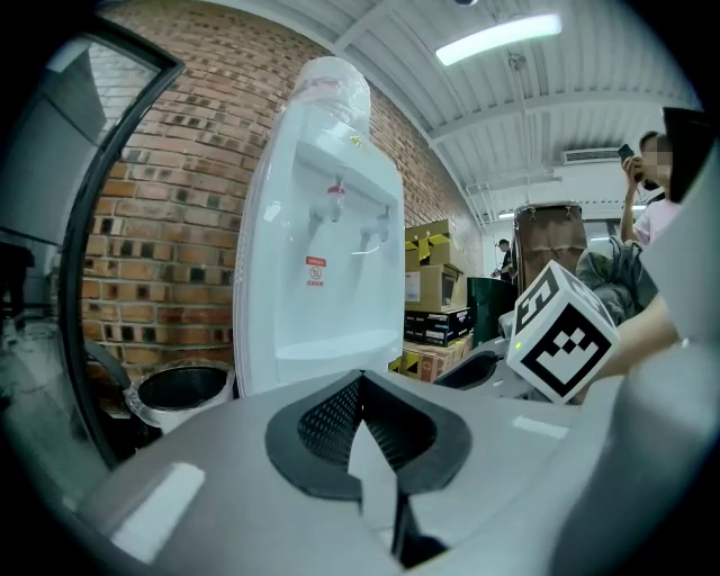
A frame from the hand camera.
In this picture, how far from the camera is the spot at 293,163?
18.6 centimeters from the camera.
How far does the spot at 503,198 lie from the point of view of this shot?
Maybe 297.4 centimeters.
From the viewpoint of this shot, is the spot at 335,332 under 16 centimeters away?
No.
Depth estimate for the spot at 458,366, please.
It's about 19.2 centimeters away.
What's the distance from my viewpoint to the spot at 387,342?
The spot at 387,342 sits about 27.8 centimeters away.
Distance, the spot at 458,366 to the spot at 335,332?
I'd say 18.6 centimeters.
